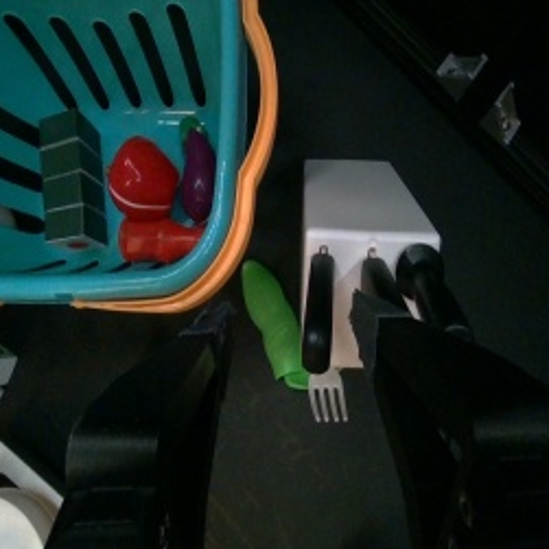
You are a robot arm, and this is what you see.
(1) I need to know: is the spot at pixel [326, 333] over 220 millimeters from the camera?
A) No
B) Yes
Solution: A
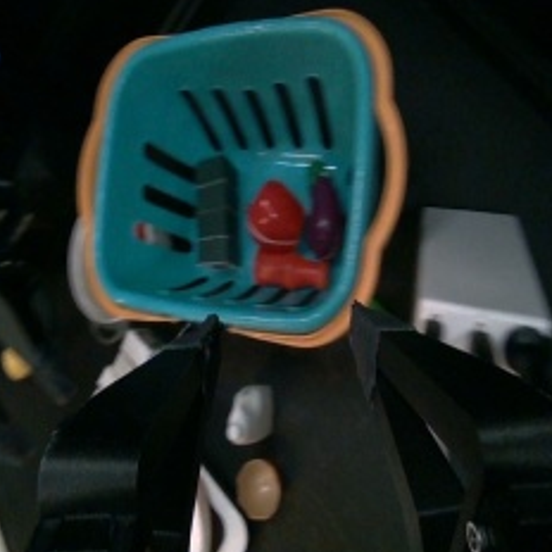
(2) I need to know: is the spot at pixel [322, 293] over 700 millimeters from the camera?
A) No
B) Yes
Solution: A
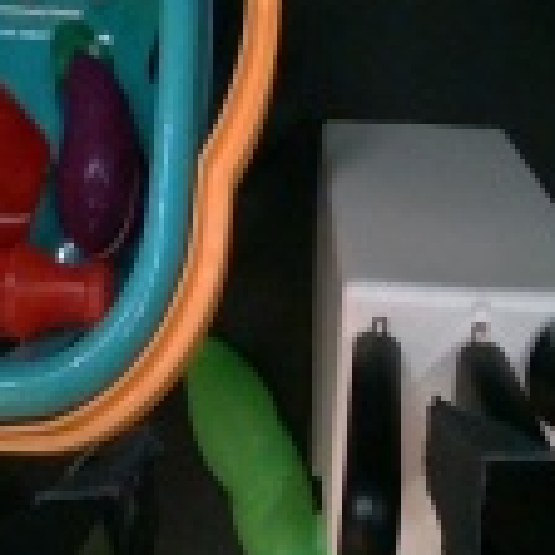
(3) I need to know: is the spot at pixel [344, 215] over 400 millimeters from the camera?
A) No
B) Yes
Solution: A
